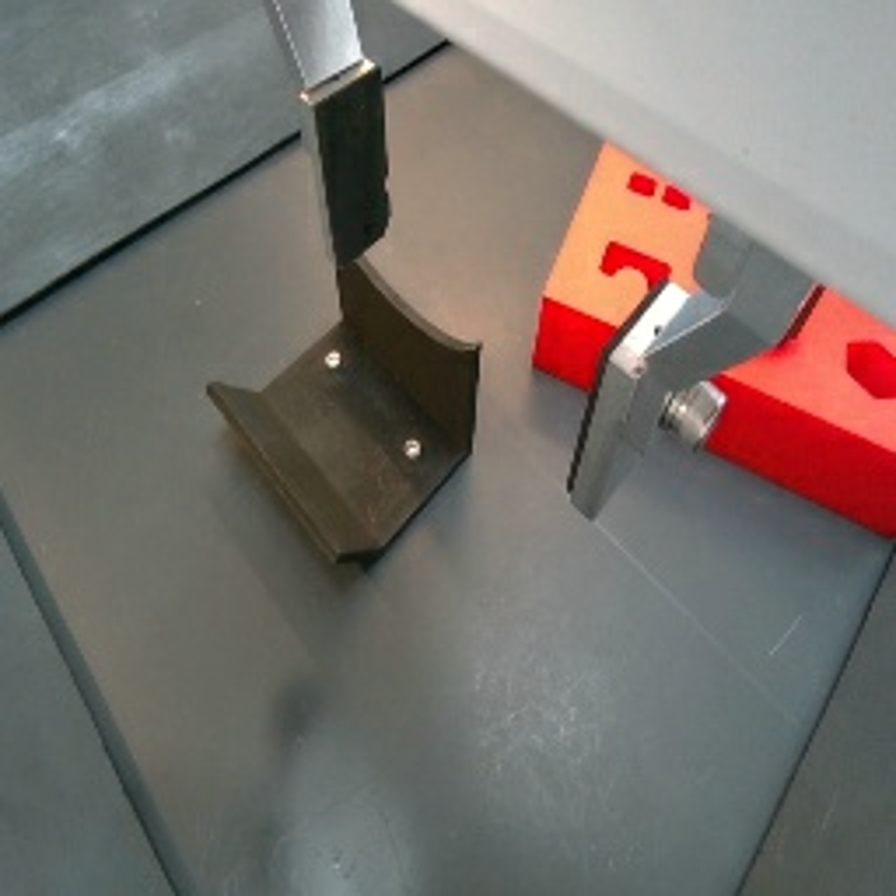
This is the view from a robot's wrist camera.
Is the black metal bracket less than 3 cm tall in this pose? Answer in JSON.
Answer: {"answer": false}
